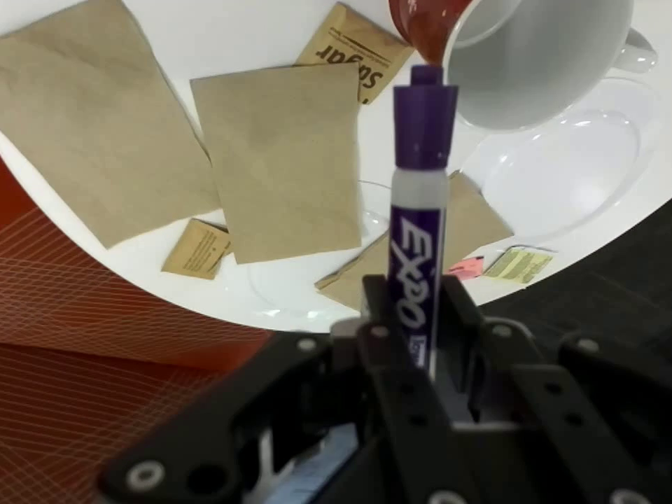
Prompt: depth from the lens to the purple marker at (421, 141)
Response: 13.6 cm.

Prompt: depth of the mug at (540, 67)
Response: 30.5 cm.

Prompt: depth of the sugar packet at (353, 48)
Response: 32.3 cm.

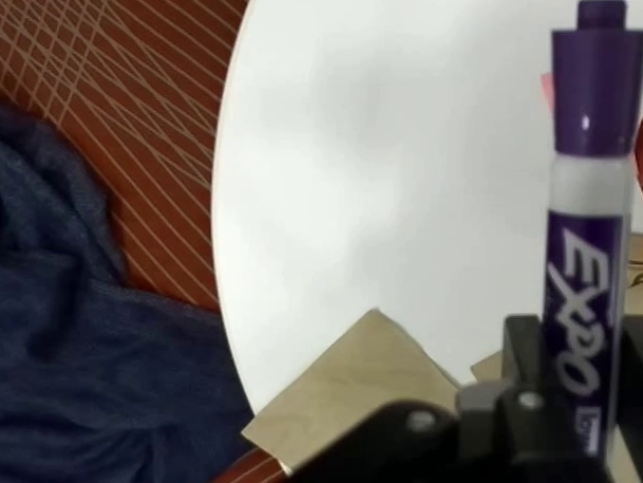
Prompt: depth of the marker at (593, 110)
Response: 13.2 cm.

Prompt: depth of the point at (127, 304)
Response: 70.4 cm.

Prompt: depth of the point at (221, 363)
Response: 72.1 cm.

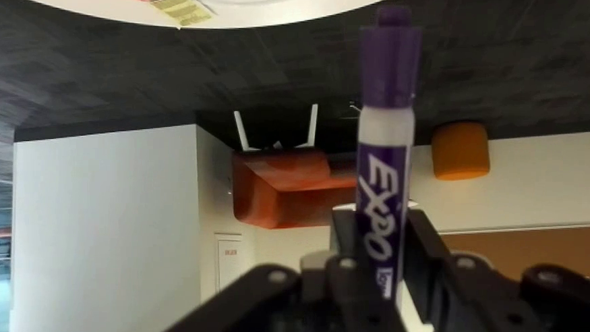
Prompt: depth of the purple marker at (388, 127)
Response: 14.6 cm.

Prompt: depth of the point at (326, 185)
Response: 431.5 cm.

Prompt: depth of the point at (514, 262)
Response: 433.1 cm.

